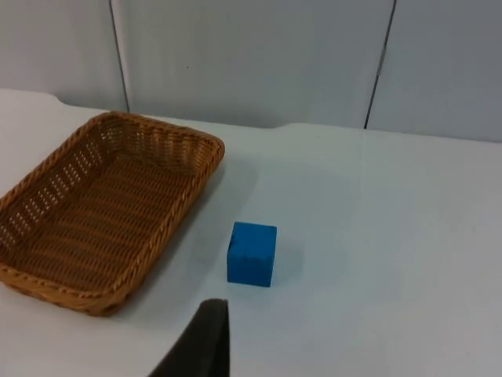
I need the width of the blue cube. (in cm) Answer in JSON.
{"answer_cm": 5.0}
